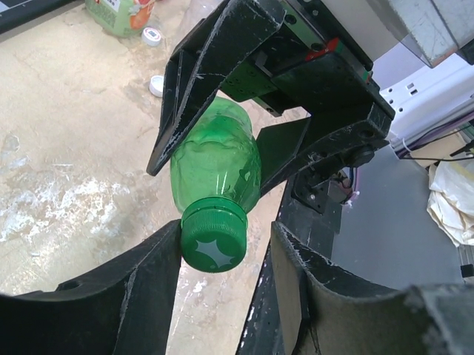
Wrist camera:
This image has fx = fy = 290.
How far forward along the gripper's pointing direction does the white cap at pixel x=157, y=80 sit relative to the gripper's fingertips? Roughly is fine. It's 32 centimeters.
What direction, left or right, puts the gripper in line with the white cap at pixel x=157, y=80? Should be left.
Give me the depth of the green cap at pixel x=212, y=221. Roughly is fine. Somewhere near 12 centimeters.
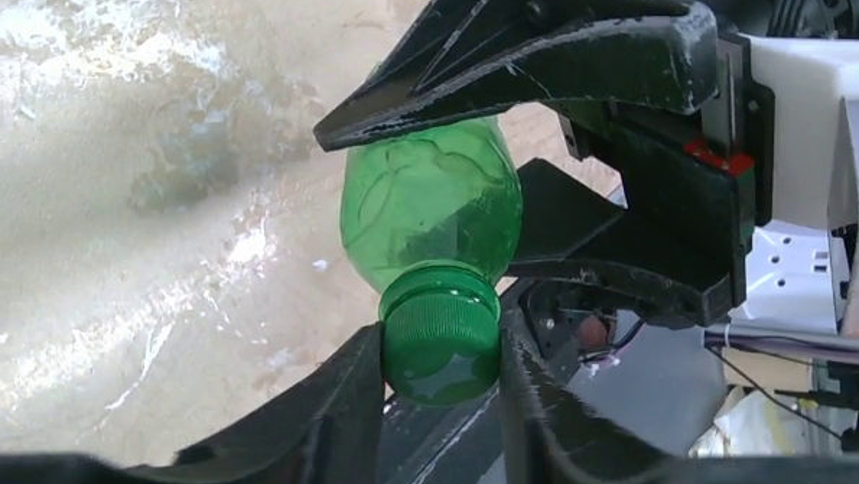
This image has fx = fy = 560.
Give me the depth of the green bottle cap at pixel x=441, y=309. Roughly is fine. Somewhere near 14 centimeters.
